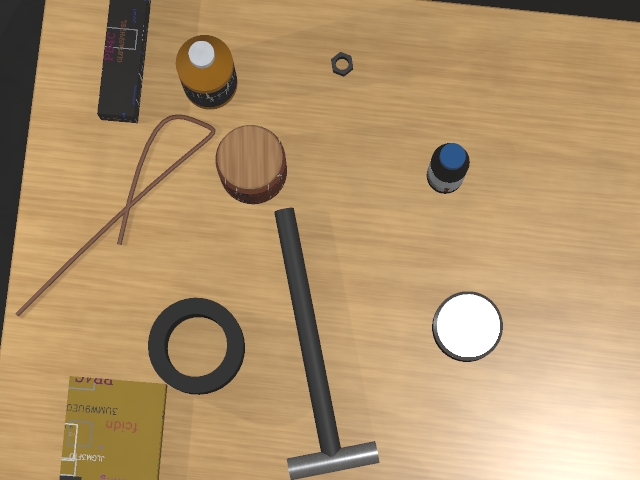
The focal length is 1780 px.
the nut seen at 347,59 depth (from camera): 224 centimetres.
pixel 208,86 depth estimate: 212 centimetres.
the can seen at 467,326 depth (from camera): 217 centimetres.
